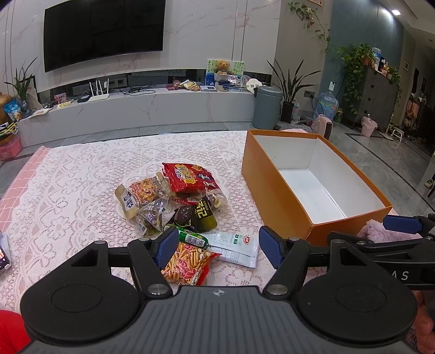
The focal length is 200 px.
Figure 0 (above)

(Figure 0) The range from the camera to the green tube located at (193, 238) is 306mm.
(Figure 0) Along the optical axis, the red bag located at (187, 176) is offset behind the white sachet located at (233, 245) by 91mm.
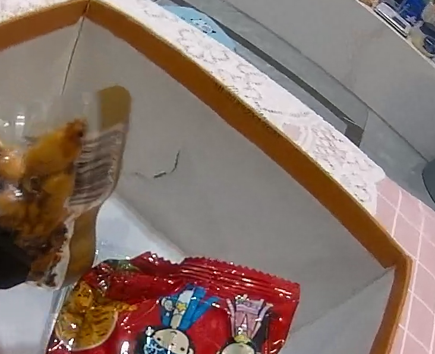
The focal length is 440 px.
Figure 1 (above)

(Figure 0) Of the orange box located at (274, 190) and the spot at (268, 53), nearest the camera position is the orange box located at (274, 190).
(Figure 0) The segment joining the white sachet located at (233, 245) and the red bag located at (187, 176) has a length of 170mm.
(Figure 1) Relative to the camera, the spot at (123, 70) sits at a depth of 228mm.
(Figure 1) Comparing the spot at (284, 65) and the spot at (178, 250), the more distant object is the spot at (284, 65).
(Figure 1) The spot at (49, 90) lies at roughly 243mm from the camera.
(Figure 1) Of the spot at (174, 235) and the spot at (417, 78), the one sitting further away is the spot at (417, 78).
